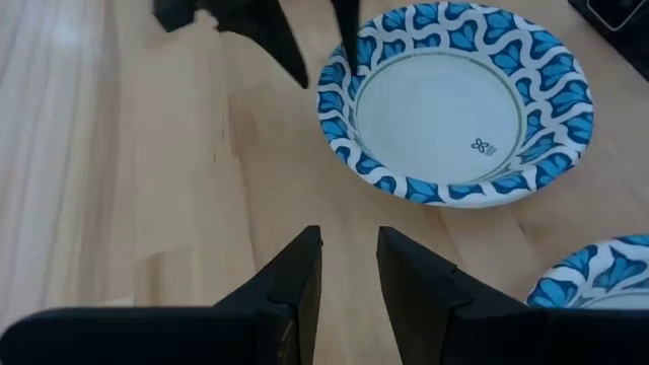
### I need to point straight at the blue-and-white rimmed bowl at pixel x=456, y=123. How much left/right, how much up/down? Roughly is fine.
9 centimeters to the right; 1 centimeter up

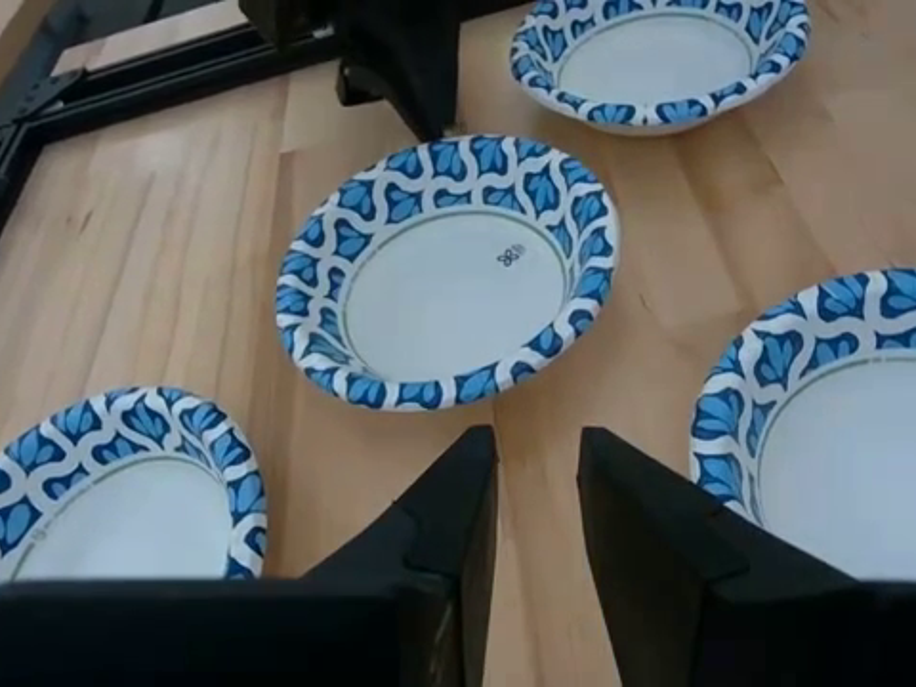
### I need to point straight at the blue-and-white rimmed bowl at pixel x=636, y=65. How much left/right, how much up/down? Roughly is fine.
9 centimeters to the right; 9 centimeters up

